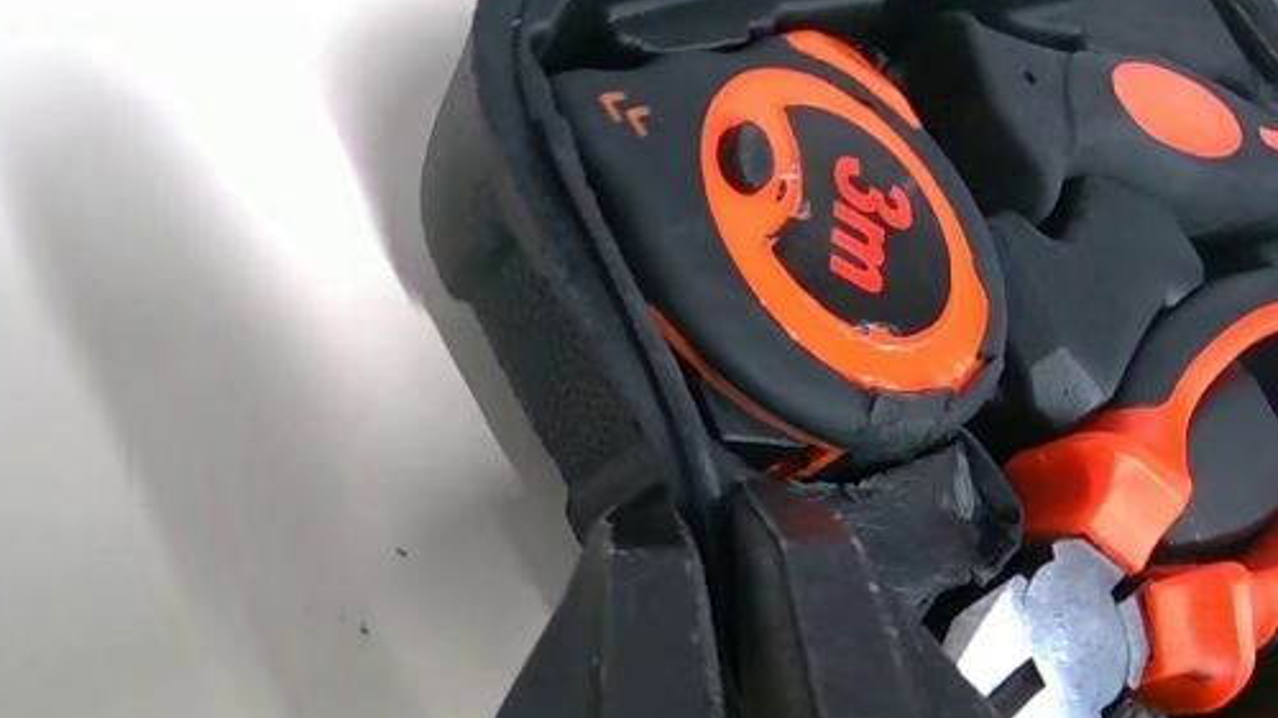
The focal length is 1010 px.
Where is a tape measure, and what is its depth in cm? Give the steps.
Pixel: (808, 251)
Endpoints: (707, 54), (914, 450)
Span in pixels = sqrt((914 - 707)^2 + (450 - 54)^2) = 447 px
Real span: about 5.3 cm
Depth = focal length * real span / span in pixels = 1010 * 5.3 / 447 = 12.0 cm
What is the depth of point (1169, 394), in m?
0.147
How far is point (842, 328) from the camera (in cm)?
11.2
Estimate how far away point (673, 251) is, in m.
0.107
